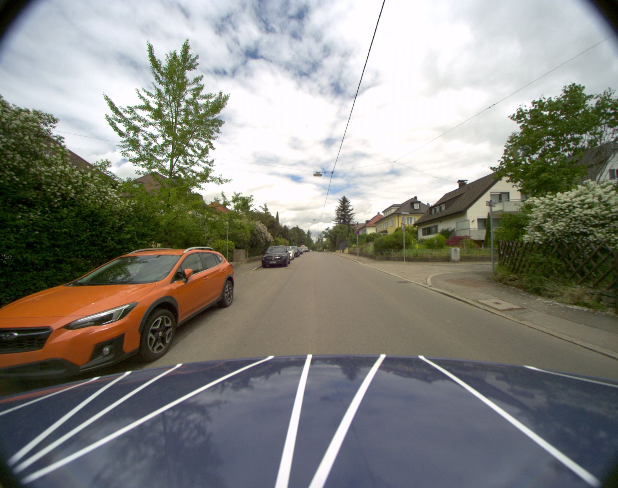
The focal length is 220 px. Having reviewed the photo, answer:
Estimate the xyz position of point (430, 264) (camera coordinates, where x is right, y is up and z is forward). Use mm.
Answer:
(9325, -1380, 16910)

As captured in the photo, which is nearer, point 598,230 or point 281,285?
point 598,230

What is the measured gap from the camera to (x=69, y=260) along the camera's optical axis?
17.1 feet

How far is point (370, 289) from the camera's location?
8555mm

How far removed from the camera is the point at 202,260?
5.02 meters

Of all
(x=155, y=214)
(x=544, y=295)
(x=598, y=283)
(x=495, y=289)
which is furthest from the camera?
(x=155, y=214)

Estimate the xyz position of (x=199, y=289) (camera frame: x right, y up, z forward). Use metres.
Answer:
(-2.22, -0.87, 4.37)

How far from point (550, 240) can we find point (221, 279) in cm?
810

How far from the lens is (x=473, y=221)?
22769mm

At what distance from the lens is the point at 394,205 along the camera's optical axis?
45.0 meters

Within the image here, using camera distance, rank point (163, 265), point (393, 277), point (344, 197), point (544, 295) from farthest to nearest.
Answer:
1. point (344, 197)
2. point (393, 277)
3. point (544, 295)
4. point (163, 265)

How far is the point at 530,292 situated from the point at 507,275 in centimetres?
104

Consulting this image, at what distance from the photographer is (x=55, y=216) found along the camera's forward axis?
4804 millimetres

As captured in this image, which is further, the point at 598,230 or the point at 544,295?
the point at 544,295

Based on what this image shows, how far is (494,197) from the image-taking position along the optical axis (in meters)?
23.3

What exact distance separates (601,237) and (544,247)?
90 centimetres

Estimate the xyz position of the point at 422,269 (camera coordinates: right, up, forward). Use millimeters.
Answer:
(7714, -1614, 14972)

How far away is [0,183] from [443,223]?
32.3 m

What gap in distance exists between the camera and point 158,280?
466cm

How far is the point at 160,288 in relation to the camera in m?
3.58

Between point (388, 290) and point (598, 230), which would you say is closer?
point (598, 230)

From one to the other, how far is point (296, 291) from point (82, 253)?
6025 millimetres

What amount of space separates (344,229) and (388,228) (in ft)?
43.2
